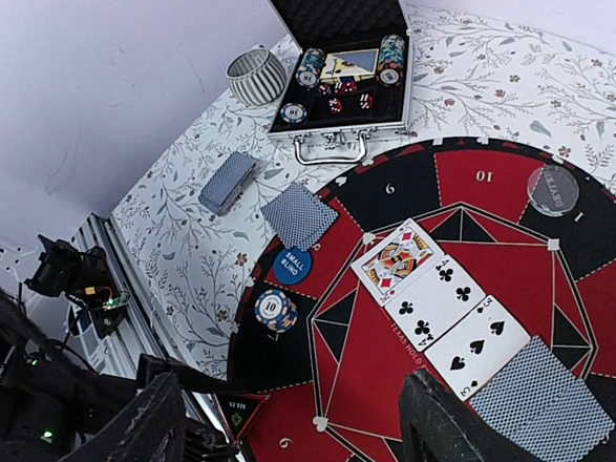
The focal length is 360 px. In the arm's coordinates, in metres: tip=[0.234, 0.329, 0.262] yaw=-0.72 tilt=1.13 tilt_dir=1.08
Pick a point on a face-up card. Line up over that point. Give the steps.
Face-up card: at (468, 356)
Going straight down, the gripper lands at: (411, 412)
Error right in the picture ≈ 0.059 m
Error up in the picture ≈ 0.041 m
Picture right, in the arm's axes = (cos(yaw), sin(yaw)) = (cos(-0.72), sin(-0.72)) = (0.752, -0.659)
Picture up, in the arm's axes = (-sin(yaw), cos(yaw)) = (0.659, 0.752)
Move = error right × picture right + error up × picture up = 0.059 × (0.752, -0.659) + 0.041 × (0.659, 0.752) = (0.071, -0.008) m
New position = tip + move = (0.234, 0.329) + (0.071, -0.008) = (0.305, 0.321) m
Distance to move = √(0.071² + (-0.008)²) = 0.071 m
Lined up already (within 0.02 m)? 0.071 ≥ 0.02, so no
